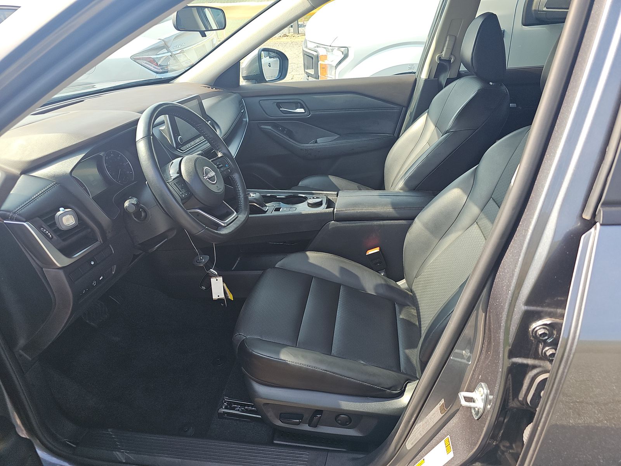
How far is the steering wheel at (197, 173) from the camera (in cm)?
102.7
